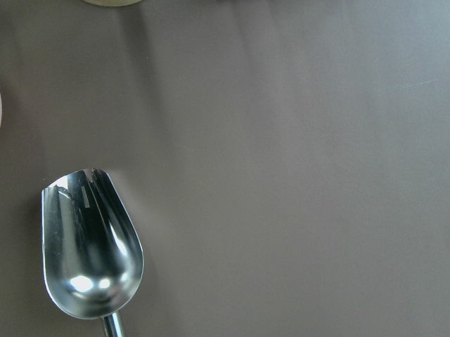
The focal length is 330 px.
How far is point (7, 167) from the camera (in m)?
0.348
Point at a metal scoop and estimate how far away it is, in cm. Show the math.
Pixel: (91, 245)
Endpoints: (91, 169), (93, 318)
Span in the image = sqrt((93 - 91)^2 + (318 - 169)^2) = 149 px
Physical span ≈ 14.8 cm
Depth = focal length * physical span / span in the image = 330 * 14.8 / 149 = 32.8 cm
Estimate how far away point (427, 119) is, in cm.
37.4
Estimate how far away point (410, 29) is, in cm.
37.3
